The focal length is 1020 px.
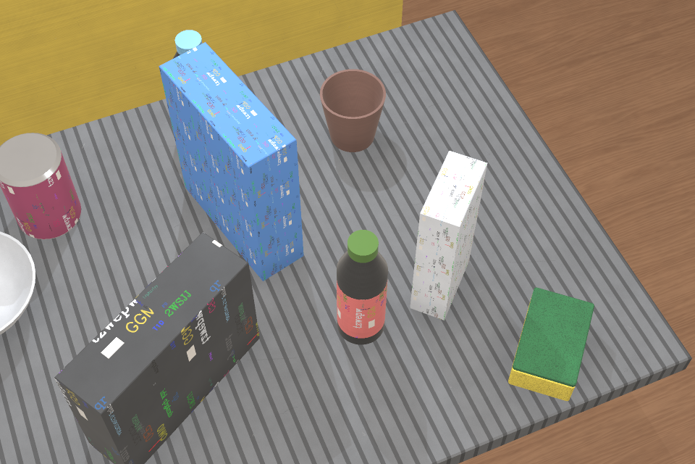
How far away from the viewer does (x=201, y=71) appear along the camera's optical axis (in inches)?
40.82

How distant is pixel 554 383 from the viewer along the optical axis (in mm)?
1038

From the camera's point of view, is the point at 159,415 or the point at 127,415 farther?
the point at 159,415

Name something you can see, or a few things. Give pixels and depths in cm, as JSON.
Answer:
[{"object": "cup", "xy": [352, 101], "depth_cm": 125.3}, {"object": "box", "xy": [447, 233], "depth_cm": 98.2}]

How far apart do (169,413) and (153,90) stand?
66.3 centimetres

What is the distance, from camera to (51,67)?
141.4cm

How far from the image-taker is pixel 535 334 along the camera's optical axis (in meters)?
1.060

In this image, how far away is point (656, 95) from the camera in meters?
2.225

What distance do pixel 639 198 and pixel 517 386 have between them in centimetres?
110.7

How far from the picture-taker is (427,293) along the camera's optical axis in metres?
1.084

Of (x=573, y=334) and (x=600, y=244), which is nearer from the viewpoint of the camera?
(x=573, y=334)

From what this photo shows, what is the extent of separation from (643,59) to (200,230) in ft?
4.706

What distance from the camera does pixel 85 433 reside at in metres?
1.009

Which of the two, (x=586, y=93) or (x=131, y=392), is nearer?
(x=131, y=392)

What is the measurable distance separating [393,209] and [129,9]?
48.7 cm

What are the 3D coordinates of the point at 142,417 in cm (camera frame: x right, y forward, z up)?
(-19.3, 96.2, -17.5)

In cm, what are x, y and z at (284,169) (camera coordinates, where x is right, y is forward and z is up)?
(-6.2, 101.1, 6.2)

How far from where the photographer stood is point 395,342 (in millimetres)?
1101
